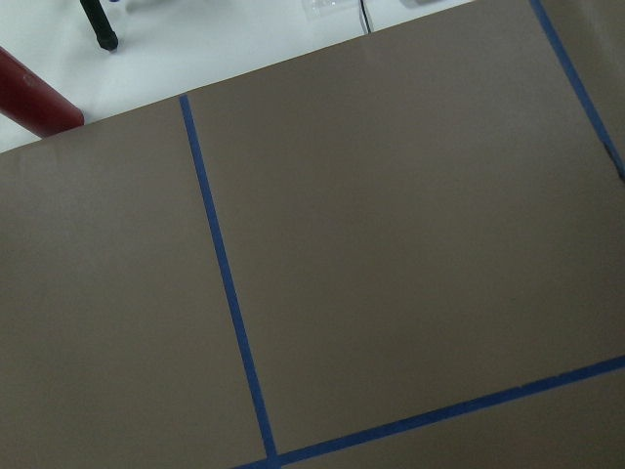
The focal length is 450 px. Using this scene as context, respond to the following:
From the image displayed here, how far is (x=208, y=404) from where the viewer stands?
43.6cm

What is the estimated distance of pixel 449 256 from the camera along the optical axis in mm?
442

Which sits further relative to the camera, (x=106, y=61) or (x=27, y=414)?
(x=106, y=61)

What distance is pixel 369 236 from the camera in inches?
17.93

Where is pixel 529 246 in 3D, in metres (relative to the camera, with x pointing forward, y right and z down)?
(0.436, 0.208, 0.009)

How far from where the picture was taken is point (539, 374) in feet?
1.344

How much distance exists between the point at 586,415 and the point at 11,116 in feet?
2.238

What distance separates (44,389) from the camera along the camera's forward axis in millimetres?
457

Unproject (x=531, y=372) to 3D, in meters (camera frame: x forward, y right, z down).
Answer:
(0.411, 0.198, 0.123)

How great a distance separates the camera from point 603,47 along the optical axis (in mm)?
472

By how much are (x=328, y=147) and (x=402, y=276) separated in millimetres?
156

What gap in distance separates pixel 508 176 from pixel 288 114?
23.7cm

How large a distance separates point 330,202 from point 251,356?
0.564 feet

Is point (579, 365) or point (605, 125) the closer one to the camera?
point (579, 365)

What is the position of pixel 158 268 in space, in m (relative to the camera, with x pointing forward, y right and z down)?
(0.473, -0.160, 0.032)

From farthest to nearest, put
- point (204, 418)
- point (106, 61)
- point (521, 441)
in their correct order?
point (106, 61), point (204, 418), point (521, 441)

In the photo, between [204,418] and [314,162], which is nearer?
[204,418]

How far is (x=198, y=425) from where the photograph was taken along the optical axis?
43.2 centimetres

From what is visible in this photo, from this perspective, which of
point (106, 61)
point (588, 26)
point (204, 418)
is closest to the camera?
point (204, 418)

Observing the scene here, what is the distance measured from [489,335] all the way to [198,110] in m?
0.383

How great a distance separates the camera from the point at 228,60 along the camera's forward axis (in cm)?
62.1

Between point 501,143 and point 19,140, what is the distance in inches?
23.53

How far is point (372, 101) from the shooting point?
487 mm
